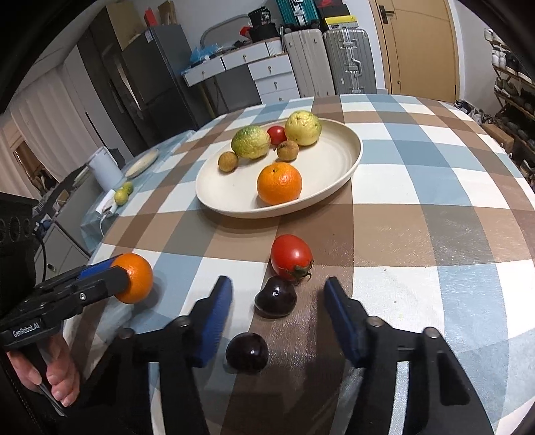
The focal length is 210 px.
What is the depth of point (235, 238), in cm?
18.8
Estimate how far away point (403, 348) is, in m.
0.06
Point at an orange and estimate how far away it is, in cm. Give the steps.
Position in the image: (279, 183)
Edge pixels: (257, 188), (300, 176)
Apparent span = √((300 - 257)² + (188 - 176)²) = 45 px
True span ≈ 4.0 cm
Distance from the camera = focal length × true span / apparent span = 210 × 4.0 / 45 = 18.7 cm
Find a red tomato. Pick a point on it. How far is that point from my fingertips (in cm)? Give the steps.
Where the fingertips would meet: pixel (278, 288), depth ≈ 12.9 cm
Red tomato: pixel (292, 260), depth ≈ 12.7 cm
Forward = object depth - fingertip depth = 12.7 - 12.9 = -0.2 cm
Right of the fingertips ≈ 0.9 cm
Down from the fingertips ≈ -1.9 cm
Total distance = √(forward² + right² + down²) = √((-0.2)² + 0.9² + (-1.9)²) = 2.1 cm
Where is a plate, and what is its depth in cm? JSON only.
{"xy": [147, 159], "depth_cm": 76.0}
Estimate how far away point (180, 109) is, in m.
1.63
